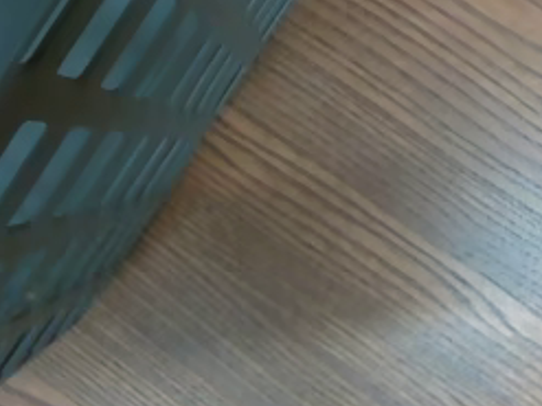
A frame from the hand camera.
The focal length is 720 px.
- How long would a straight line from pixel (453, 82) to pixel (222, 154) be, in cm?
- 11.6 cm.
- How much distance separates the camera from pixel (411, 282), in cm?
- 33.6 cm.
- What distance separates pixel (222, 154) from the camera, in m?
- 0.350 m.
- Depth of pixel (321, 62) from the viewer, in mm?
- 342 mm.
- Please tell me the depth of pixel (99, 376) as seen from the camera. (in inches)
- 14.3 in.
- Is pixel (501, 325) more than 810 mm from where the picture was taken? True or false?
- False.
